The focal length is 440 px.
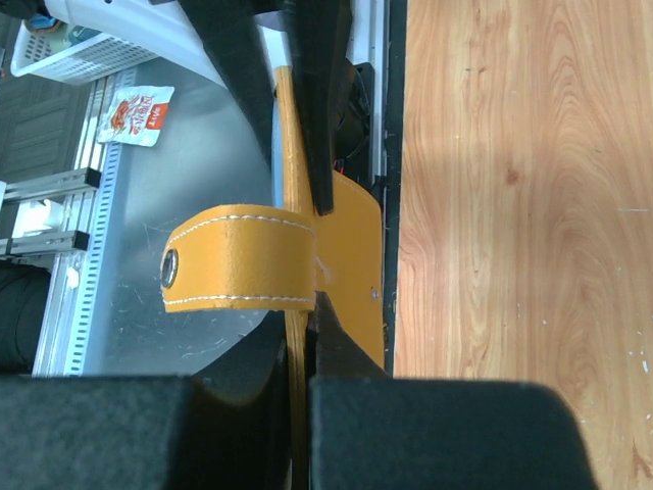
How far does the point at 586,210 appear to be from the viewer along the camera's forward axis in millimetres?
396

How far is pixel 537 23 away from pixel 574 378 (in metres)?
0.358

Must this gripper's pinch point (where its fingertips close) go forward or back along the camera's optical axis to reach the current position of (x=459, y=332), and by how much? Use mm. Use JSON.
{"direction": "forward", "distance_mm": 272}

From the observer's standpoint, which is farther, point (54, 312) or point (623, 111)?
point (54, 312)

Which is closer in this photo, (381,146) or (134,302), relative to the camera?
(381,146)

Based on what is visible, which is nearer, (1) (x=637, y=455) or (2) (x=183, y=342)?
(1) (x=637, y=455)

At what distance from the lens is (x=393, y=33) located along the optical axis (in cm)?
54.7

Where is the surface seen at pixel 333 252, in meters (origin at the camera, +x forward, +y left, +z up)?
(0.148, -0.002, -0.003)

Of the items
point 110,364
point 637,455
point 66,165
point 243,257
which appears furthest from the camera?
point 66,165

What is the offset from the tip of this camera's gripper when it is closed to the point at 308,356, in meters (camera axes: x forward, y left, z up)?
(-0.060, -0.003, -0.004)

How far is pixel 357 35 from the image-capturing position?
0.567m

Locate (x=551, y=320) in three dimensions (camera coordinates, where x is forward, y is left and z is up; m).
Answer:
(0.388, -0.199, -0.066)

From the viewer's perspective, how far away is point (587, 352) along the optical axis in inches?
14.57

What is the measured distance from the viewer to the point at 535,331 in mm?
392

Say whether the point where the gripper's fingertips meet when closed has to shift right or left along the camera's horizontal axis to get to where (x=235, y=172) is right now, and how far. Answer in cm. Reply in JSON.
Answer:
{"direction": "left", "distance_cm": 11.9}

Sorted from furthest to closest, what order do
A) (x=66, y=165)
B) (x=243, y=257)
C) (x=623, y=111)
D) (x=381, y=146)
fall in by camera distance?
(x=66, y=165)
(x=381, y=146)
(x=623, y=111)
(x=243, y=257)

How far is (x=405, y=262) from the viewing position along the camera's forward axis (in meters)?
0.463

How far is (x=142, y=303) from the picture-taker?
2.054 ft

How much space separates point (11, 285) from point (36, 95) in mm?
2390

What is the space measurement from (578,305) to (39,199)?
87.2 cm

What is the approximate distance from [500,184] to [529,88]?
106mm

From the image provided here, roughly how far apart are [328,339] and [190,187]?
1.917 ft

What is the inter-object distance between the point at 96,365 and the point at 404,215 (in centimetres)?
50.1

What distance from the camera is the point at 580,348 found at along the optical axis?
37.3 cm

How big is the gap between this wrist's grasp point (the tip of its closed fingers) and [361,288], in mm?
26

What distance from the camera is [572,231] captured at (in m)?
0.398

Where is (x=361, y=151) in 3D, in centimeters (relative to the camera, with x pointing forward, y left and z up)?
(51.1, -4.1, 10.9)
